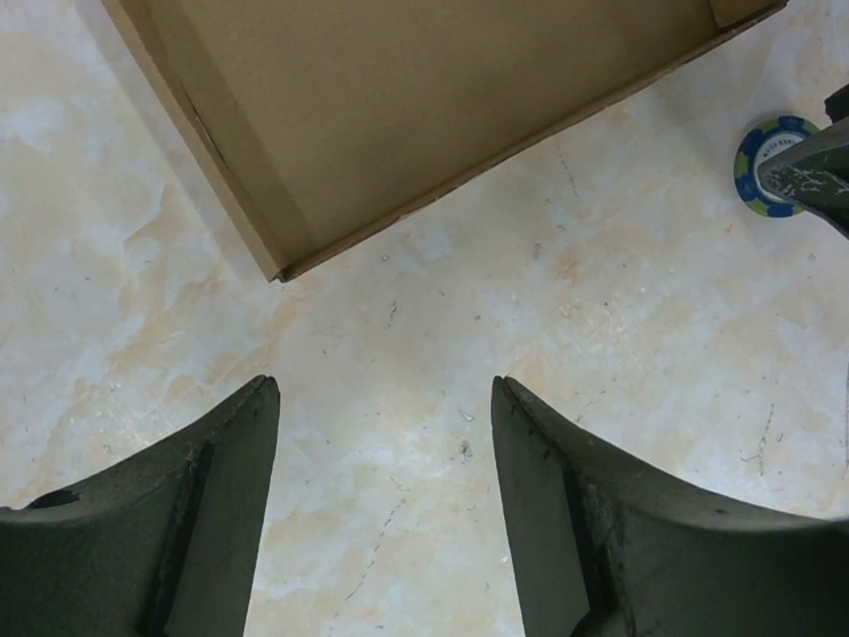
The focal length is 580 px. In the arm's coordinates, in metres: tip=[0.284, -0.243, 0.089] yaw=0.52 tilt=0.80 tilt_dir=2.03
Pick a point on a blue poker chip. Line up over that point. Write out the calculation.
Blue poker chip: pixel (778, 133)
Spot straight below the gripper: (372, 353)
Error right in the image ≈ 0.161 m
Error up in the image ≈ 0.088 m
Image right, in the arm's axes = (cos(yaw), sin(yaw)) = (cos(0.52), sin(0.52)) = (0.868, 0.497)
Image up, in the arm's axes = (-sin(yaw), cos(yaw)) = (-0.497, 0.868)
Move = error right * image right + error up * image up = 0.161 * (0.868, 0.497) + 0.088 * (-0.497, 0.868) = (0.096, 0.156) m
Target = tip + move = (0.284, -0.243) + (0.096, 0.156) = (0.380, -0.087) m
Length of the move = sqrt(0.096^2 + 0.156^2) = 0.183 m
Lined up to begin with (within 0.02 m)? 0.183 >= 0.02, so no
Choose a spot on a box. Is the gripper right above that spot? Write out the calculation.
Box: pixel (348, 105)
Spot straight below the gripper: (372, 353)
Error right in the image ≈ -0.010 m
Error up in the image ≈ 0.092 m
Image right, in the arm's axes = (cos(yaw), sin(yaw)) = (cos(0.52), sin(0.52)) = (0.868, 0.497)
Image up, in the arm's axes = (-sin(yaw), cos(yaw)) = (-0.497, 0.868)
Move = error right * image right + error up * image up = -0.010 * (0.868, 0.497) + 0.092 * (-0.497, 0.868) = (-0.054, 0.075) m
Target = tip + move = (0.284, -0.243) + (-0.054, 0.075) = (0.230, -0.168) m
Length of the move = sqrt((-0.054)^2 + 0.075^2) = 0.092 m
Lined up (within 0.02 m)? 0.092 >= 0.02, so no
